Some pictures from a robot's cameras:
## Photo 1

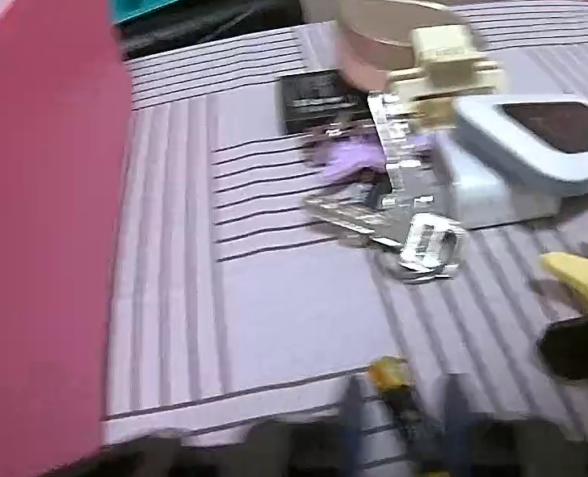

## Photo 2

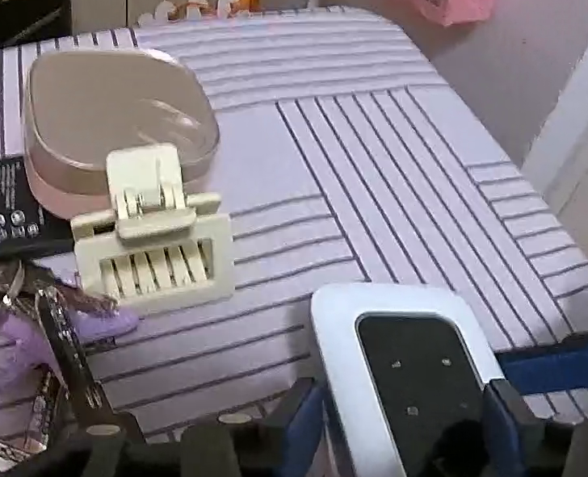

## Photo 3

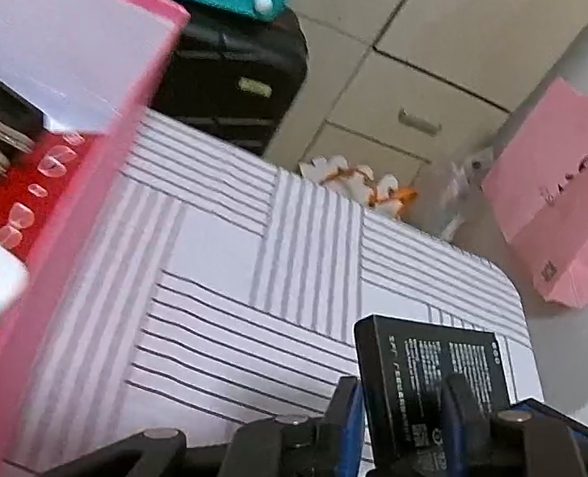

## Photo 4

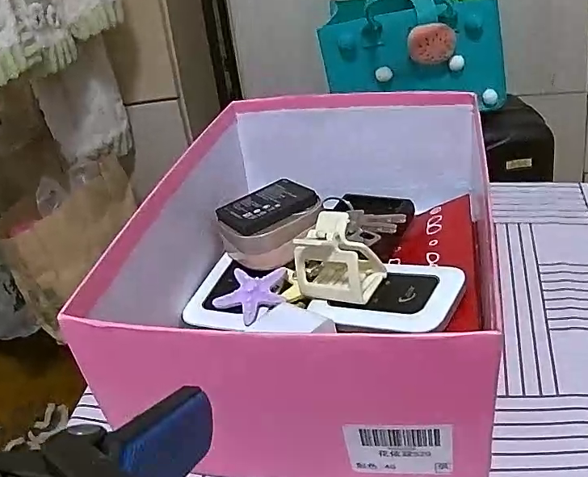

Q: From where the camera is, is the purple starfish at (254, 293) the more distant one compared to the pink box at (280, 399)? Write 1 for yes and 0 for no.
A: 1
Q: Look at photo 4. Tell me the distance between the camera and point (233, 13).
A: The estimated depth of point (233, 13) from the camera is 109.3 centimeters.
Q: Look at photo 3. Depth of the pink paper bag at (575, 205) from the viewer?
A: The distance between the camera and the pink paper bag at (575, 205) comes out to 82.3 centimeters.
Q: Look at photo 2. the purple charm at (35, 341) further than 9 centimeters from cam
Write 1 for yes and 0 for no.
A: 1
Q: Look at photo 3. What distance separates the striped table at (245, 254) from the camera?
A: The range from the camera to the striped table at (245, 254) is 37.1 centimeters.
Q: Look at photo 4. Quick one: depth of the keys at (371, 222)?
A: The range from the camera to the keys at (371, 222) is 44.9 centimeters.
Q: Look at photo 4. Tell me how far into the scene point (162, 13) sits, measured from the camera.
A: The estimated depth of point (162, 13) from the camera is 120.9 centimeters.
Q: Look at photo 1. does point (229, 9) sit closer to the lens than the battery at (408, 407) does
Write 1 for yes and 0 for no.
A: 0
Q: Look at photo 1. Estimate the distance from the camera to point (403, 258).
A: Looking through the camera, point (403, 258) is about 20.4 centimeters away.
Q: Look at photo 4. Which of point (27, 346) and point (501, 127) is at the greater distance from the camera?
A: Seen from the camera, of point (27, 346) and point (501, 127) the further one is point (27, 346).
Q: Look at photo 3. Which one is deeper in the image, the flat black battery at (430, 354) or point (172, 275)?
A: Between point (172, 275) and the flat black battery at (430, 354), the object deeper in the scene is point (172, 275).
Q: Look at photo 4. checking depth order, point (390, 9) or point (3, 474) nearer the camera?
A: Checking point (390, 9) against point (3, 474), the one with less depth is point (3, 474).
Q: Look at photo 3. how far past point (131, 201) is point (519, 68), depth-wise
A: The depth of point (519, 68) exceeds that of point (131, 201) by 74.5 centimeters.
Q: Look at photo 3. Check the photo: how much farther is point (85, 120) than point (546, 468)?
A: The extra depth of point (85, 120) over point (546, 468) is 26.6 centimeters.
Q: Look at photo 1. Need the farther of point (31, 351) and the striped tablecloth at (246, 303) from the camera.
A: Of point (31, 351) and the striped tablecloth at (246, 303), the more remote from the camera is the striped tablecloth at (246, 303).
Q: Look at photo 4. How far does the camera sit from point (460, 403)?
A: Point (460, 403) lies at roughly 24.1 centimeters from the camera.
